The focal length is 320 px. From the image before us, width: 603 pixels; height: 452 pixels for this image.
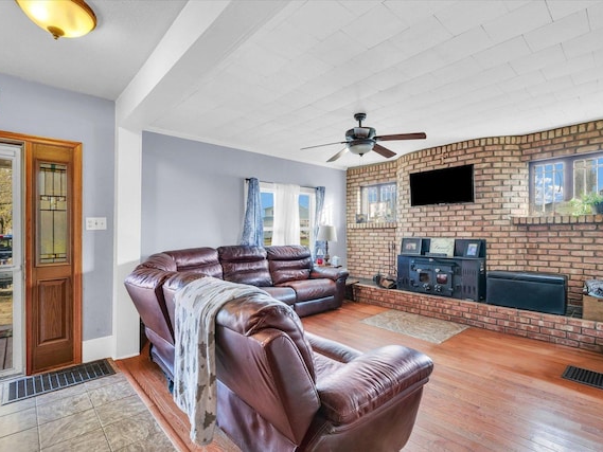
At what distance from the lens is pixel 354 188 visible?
6595 mm

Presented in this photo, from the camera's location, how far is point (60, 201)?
2961 millimetres

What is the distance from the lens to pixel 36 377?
2747mm

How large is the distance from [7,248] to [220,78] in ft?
7.56

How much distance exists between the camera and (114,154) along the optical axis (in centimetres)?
316

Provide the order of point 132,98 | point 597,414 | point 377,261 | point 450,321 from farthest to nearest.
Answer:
point 377,261, point 450,321, point 132,98, point 597,414

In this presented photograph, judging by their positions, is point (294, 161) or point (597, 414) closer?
point (597, 414)

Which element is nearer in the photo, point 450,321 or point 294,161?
point 450,321

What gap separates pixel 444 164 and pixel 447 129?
857mm

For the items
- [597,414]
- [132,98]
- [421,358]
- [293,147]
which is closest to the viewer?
[421,358]

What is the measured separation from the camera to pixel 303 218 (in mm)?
6102

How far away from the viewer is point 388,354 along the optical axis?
1621mm

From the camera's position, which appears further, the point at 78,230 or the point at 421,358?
the point at 78,230

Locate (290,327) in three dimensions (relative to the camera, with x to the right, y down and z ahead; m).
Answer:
(-0.04, 0.38, 1.21)

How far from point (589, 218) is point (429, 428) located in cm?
326

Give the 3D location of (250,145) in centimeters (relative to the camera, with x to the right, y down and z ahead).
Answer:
(-78, -125, 501)

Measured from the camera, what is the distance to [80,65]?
2523 millimetres

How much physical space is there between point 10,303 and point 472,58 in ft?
14.1

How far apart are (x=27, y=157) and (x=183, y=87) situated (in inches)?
63.1

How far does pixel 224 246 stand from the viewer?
475 centimetres

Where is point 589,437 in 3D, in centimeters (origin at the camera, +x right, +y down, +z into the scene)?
(175, 128, 191)

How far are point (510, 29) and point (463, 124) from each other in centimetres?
196

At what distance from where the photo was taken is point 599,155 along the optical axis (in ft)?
12.4
